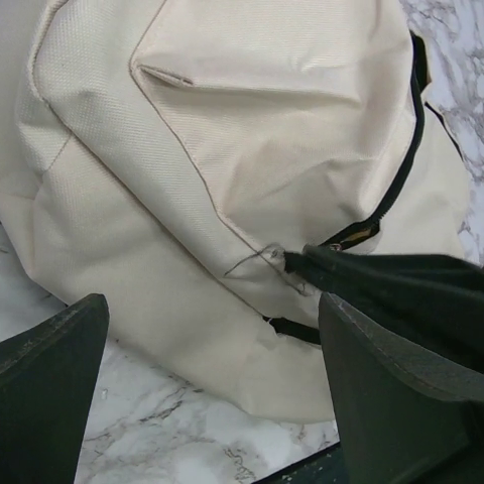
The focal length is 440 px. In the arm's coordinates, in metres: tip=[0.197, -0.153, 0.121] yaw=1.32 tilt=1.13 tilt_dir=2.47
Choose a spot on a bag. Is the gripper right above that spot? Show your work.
Bag: at (201, 135)
Going straight down, the gripper lands at: (122, 299)
Error right in the picture ≈ 0.018 m
Error up in the picture ≈ 0.071 m
Picture right, in the arm's axes = (cos(yaw), sin(yaw)) = (cos(1.32), sin(1.32)) = (0.248, 0.969)
Picture up, in the arm's axes = (-sin(yaw), cos(yaw)) = (-0.969, 0.248)
Move = error right × picture right + error up × picture up = 0.018 × (0.248, 0.969) + 0.071 × (-0.969, 0.248) = (-0.064, 0.035) m
Target = tip + move = (0.197, -0.153) + (-0.064, 0.035) = (0.133, -0.118) m
Distance to move = √((-0.064)² + 0.035²) = 0.073 m
Lined up (within 0.02 m)? 0.073 ≥ 0.02, so no
